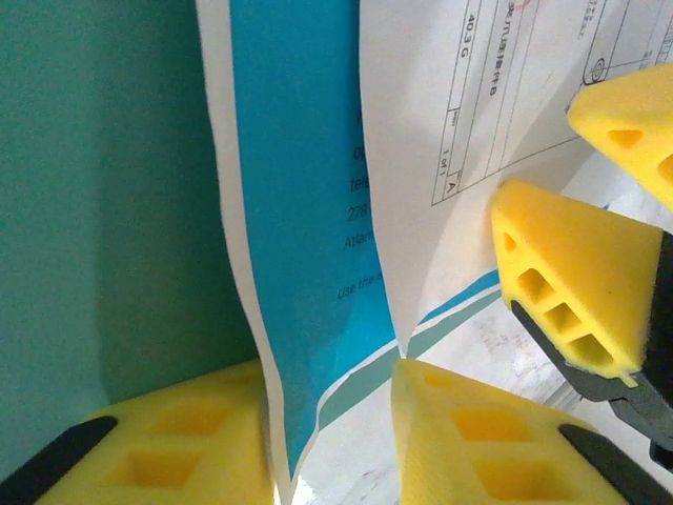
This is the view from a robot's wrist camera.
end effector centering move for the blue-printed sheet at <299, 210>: 0.008 meters left, then 0.042 meters up
